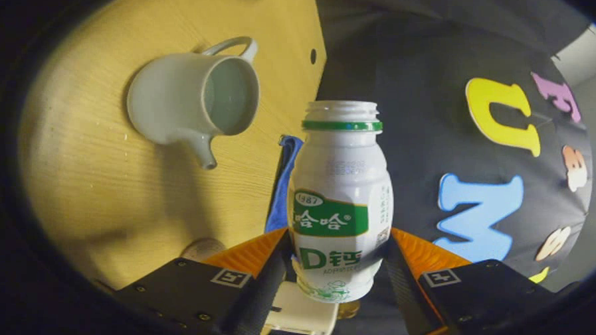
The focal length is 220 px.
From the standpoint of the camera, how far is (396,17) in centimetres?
46.3

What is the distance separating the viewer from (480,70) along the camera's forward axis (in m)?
0.349

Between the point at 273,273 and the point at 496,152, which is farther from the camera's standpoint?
the point at 496,152

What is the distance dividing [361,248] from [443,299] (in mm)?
58

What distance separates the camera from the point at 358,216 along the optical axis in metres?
0.098

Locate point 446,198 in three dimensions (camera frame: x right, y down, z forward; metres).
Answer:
(0.366, 0.095, 0.429)

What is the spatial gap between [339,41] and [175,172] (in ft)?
2.064

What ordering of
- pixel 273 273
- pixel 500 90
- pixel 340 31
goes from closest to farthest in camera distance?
1. pixel 273 273
2. pixel 500 90
3. pixel 340 31

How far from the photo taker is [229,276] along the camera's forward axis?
0.078 m

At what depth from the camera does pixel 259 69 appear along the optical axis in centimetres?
30.0

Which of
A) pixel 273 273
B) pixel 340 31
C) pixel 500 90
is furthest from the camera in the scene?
pixel 340 31

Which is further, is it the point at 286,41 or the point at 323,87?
the point at 323,87

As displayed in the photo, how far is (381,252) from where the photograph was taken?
4.56 inches

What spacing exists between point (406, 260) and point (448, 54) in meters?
0.624

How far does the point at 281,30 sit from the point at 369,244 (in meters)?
0.426

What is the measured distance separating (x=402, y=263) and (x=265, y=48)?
372 millimetres

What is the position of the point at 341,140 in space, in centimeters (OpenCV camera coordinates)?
(2.0, -1.4, 9.5)

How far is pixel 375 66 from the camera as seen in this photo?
1.696ft

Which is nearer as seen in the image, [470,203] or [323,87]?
[470,203]

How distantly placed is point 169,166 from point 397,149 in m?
0.484

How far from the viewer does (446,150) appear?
42.8 centimetres

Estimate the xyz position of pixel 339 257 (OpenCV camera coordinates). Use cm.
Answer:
(2.1, 5.7, 10.7)

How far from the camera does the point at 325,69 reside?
584 mm
